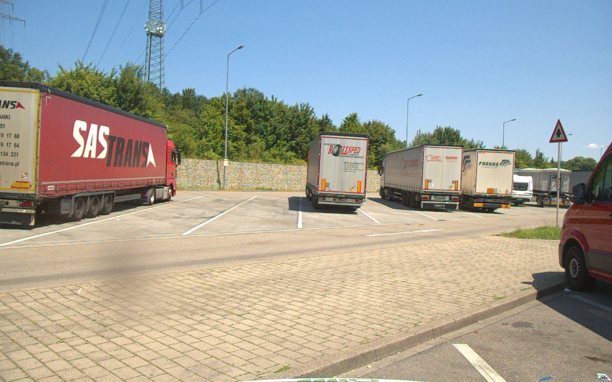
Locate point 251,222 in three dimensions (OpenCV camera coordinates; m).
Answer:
(-2.29, 1.29, 19.91)

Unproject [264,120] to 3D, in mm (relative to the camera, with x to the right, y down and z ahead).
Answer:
(-5224, -7207, 57320)

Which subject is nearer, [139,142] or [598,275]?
[598,275]

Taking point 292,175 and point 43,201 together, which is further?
point 292,175

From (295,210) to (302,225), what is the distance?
7.41 metres

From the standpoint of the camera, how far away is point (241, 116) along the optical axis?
55.3m

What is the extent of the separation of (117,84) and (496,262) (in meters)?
41.2

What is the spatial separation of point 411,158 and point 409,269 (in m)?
27.4

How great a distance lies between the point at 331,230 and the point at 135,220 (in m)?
7.15

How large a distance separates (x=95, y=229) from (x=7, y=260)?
19.9 ft

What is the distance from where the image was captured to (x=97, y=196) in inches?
750

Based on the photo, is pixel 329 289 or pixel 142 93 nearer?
pixel 329 289

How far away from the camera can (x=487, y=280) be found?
8109mm

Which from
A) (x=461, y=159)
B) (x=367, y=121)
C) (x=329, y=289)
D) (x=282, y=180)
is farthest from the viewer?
(x=367, y=121)

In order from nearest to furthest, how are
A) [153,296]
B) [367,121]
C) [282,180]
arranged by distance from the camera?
1. [153,296]
2. [282,180]
3. [367,121]

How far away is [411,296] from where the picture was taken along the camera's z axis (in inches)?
265

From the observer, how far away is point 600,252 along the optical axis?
7.49 m

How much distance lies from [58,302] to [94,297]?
1.31 ft

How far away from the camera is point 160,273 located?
27.8 ft

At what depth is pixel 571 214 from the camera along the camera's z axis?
849cm

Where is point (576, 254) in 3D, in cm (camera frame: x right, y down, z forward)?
(427, 102, 829)

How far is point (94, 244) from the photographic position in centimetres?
1305

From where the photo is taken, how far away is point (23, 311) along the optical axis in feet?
17.9
